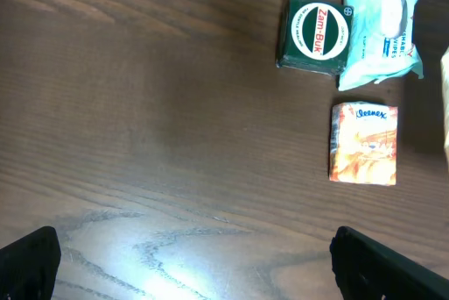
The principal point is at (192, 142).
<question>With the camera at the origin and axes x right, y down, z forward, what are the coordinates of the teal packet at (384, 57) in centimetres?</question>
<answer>(17.6, -7.9, 25.9)</answer>
